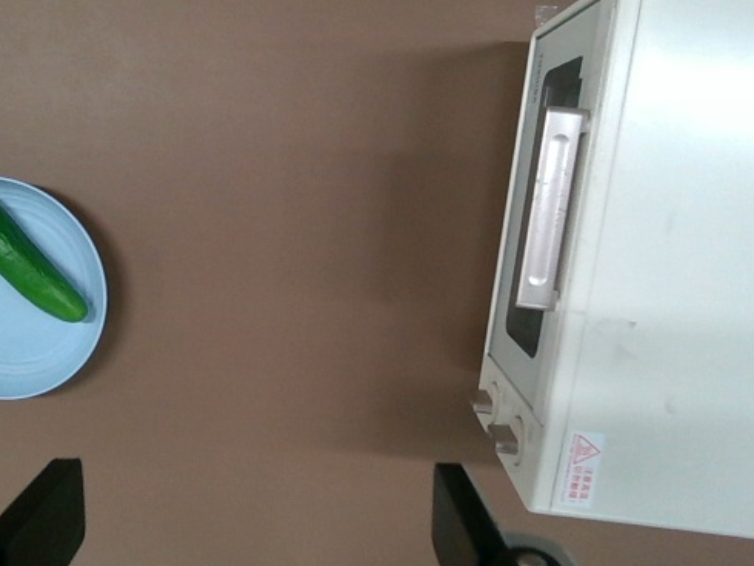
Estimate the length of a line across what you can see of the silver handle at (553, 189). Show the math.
Actual size ~ 13.2 cm
Edges: (535, 308), (567, 107)
Size in pixels = sqrt((567 - 535)**2 + (308 - 107)**2) = 204 px
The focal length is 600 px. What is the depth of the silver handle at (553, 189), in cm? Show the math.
Depth = focal length * actual size / size in pixels = 600 * 13.2 / 204 = 38.8 cm
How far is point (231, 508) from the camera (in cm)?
63.5
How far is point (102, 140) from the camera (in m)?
0.579
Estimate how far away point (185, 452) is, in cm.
62.7
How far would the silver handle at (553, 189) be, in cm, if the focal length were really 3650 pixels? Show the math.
Depth = focal length * actual size / size in pixels = 3650 * 13.2 / 204 = 236.2 cm
